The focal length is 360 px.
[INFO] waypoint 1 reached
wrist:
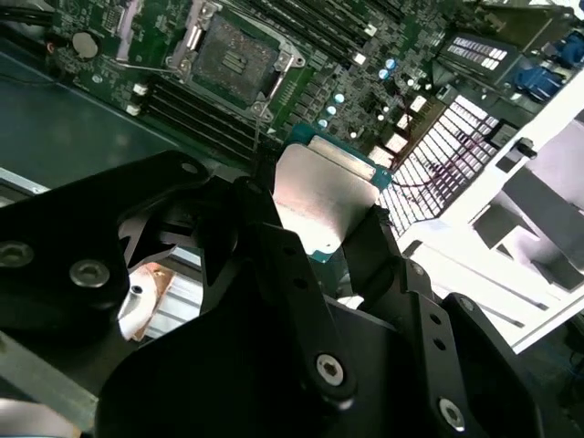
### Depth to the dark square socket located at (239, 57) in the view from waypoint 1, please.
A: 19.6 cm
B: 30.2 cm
B

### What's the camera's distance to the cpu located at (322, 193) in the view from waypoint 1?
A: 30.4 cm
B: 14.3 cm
B

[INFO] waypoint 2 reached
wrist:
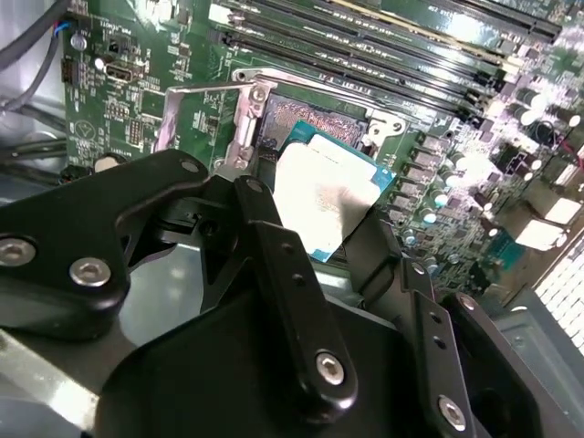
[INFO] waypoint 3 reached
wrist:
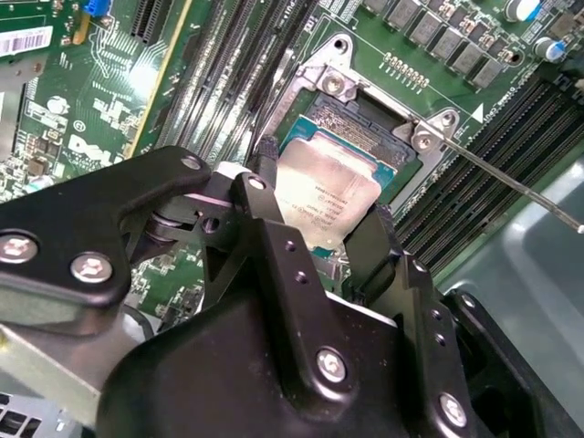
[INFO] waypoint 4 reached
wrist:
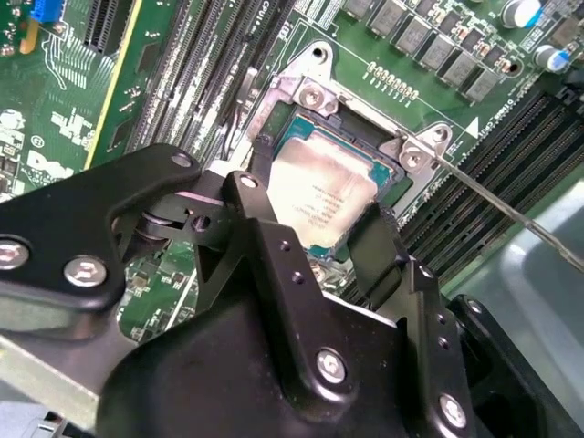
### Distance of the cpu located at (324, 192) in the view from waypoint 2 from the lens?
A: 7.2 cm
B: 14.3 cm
B

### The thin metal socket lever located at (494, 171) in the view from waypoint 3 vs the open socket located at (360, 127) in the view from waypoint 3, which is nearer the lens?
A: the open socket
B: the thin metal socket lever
B

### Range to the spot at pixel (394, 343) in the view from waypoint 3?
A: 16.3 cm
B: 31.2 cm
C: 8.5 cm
C

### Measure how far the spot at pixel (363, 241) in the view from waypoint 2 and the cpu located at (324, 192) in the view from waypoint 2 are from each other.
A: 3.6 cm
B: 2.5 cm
B

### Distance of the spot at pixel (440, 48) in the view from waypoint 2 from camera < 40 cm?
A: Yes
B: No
A

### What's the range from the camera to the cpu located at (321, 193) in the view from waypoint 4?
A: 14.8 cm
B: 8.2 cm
A

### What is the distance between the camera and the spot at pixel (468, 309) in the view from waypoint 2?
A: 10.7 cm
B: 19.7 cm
A

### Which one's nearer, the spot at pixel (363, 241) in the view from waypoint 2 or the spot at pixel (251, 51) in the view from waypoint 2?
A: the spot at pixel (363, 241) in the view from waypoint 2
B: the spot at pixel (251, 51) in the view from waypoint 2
A

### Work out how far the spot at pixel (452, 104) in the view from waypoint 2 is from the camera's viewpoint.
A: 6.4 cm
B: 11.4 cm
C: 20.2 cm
C

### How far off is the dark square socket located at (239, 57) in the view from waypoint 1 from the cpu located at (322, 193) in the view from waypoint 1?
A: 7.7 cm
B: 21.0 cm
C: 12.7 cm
B

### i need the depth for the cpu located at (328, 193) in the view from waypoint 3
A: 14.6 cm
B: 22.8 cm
A

